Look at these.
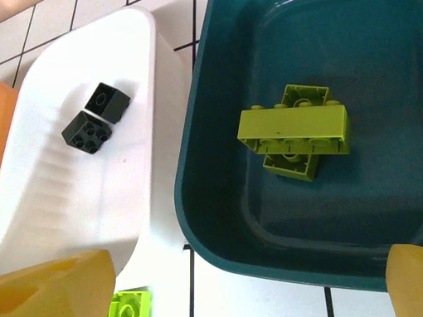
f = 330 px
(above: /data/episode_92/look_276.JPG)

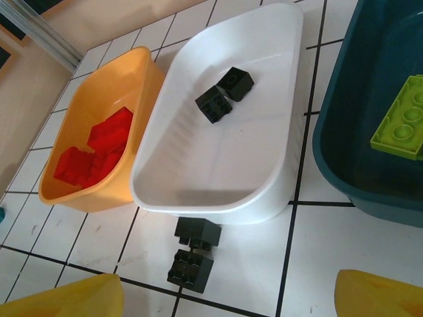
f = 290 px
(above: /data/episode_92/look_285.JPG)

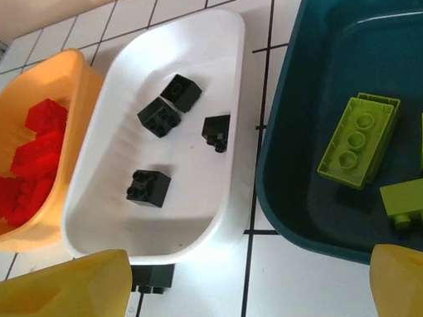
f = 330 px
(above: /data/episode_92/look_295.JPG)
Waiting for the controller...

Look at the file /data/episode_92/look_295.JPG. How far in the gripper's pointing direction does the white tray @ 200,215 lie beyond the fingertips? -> about 169 millimeters
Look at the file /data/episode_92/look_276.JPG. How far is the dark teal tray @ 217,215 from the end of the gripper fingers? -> about 127 millimeters
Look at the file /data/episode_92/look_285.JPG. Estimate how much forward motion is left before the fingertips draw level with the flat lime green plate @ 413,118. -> about 143 millimeters
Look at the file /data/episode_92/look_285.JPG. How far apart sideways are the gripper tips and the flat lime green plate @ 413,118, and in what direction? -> right: 139 millimeters
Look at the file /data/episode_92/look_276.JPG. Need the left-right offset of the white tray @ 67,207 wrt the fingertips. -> left: 172 millimeters
